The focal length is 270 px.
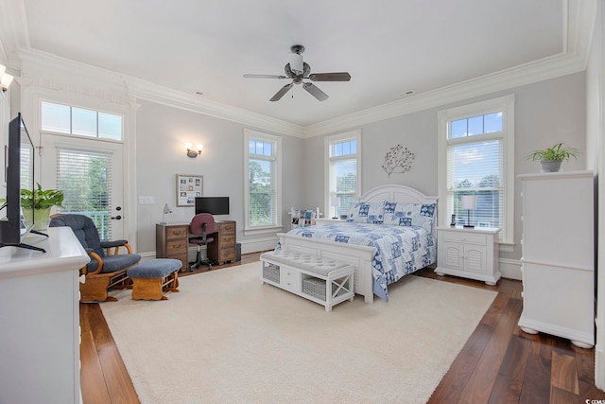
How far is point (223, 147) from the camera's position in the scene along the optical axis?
18.0 ft

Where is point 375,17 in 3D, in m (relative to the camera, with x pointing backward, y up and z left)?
(-2.76, 1.87, -0.74)

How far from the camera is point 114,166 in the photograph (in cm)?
418

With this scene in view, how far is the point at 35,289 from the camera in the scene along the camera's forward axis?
42.8 inches

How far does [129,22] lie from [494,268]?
5443 millimetres

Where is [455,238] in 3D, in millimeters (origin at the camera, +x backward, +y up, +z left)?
(-4082, -555, -2297)

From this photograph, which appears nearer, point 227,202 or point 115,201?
point 115,201

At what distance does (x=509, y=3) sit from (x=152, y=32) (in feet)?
12.0

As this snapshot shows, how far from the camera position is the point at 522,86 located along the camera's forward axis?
12.9 ft

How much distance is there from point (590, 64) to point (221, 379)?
4815mm

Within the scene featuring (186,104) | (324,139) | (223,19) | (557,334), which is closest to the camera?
(557,334)

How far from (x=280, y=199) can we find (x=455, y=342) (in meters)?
4.76

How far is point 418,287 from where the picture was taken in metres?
3.68

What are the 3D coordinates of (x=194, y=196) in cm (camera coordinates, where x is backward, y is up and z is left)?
(-504, 11, 201)

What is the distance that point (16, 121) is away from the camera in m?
1.27

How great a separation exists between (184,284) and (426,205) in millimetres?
4038

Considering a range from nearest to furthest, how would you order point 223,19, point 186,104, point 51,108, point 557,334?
point 557,334 → point 223,19 → point 51,108 → point 186,104

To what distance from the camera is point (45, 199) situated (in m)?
1.78

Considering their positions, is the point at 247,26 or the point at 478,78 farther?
the point at 478,78

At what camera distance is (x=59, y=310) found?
1126 mm

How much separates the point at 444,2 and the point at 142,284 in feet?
14.2

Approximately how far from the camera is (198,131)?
5.14 meters

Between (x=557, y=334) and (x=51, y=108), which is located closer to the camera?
(x=557, y=334)
